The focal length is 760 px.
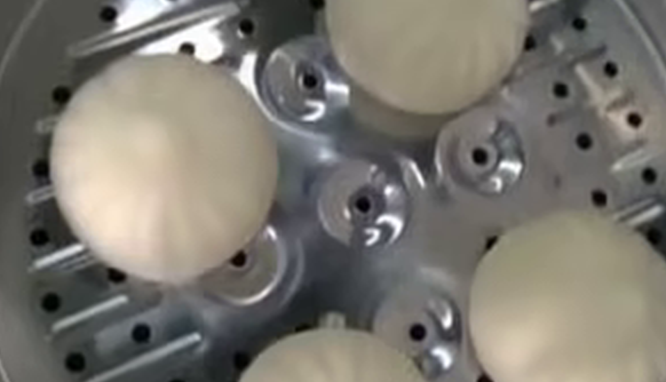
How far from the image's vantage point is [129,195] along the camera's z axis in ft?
0.766

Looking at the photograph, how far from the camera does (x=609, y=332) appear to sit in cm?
24.7

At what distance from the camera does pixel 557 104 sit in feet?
1.010

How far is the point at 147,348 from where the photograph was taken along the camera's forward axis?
0.264 meters

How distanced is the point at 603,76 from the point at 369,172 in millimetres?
105

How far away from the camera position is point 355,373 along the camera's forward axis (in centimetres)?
23.7

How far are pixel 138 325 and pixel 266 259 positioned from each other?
52 mm

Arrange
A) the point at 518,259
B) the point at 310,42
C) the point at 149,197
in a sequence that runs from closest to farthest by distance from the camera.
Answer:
the point at 149,197 < the point at 518,259 < the point at 310,42

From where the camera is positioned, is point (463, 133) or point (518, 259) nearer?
point (518, 259)

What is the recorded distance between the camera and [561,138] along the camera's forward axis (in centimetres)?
30.5

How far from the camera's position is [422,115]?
0.977 feet

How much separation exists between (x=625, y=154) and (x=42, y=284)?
0.751ft

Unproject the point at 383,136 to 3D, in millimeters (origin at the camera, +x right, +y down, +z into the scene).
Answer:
(19, -20, 294)

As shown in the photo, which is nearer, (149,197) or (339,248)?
(149,197)

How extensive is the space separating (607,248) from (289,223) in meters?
0.112

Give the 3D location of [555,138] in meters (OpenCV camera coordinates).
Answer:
(0.088, -0.020, 0.305)

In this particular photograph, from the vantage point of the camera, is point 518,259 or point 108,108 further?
point 518,259

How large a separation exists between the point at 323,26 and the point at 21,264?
0.142 metres

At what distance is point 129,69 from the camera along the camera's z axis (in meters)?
0.245

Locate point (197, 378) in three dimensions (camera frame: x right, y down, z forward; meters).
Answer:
(-0.048, 0.067, 0.265)

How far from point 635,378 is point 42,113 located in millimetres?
225

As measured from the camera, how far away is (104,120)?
236 millimetres

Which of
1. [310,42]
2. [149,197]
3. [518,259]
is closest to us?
[149,197]
